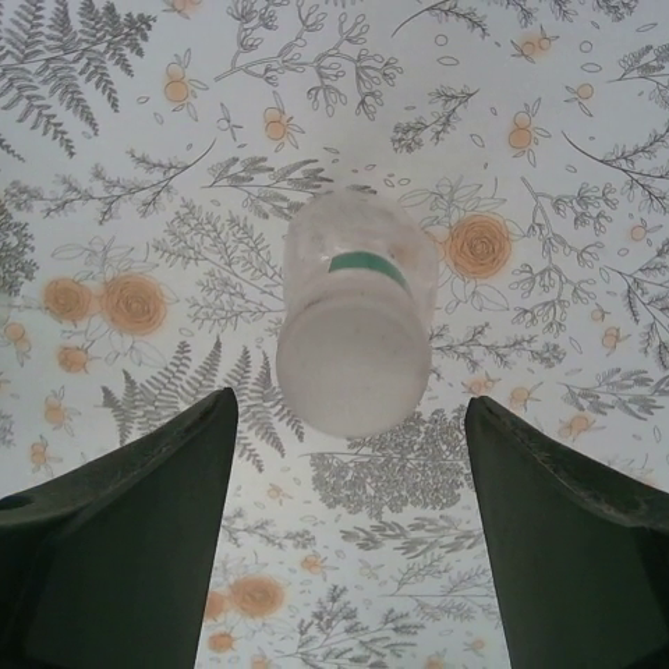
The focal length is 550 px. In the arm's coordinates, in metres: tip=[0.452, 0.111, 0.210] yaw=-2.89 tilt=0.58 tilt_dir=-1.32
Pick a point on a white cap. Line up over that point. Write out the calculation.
White cap: pixel (356, 351)
Going straight down, the gripper lands at: (350, 402)
Gap right in the image: about 0.002 m
Gap up in the image: about 0.018 m
Image right, in the arm's axes = (cos(yaw), sin(yaw)) = (cos(-2.89), sin(-2.89)) = (-0.969, -0.249)
Image up, in the arm's axes = (-sin(yaw), cos(yaw)) = (0.249, -0.969)
Move = gap right * image right + gap up * image up = 0.002 * (-0.969, -0.249) + 0.018 * (0.249, -0.969) = (0.003, -0.018) m
Target = tip + move = (0.452, 0.111) + (0.003, -0.018) = (0.455, 0.093) m
Length of the move = sqrt(0.003^2 + (-0.018)^2) = 0.018 m
Lined up before the move (within 0.02 m)? 0.018 < 0.02, so yes
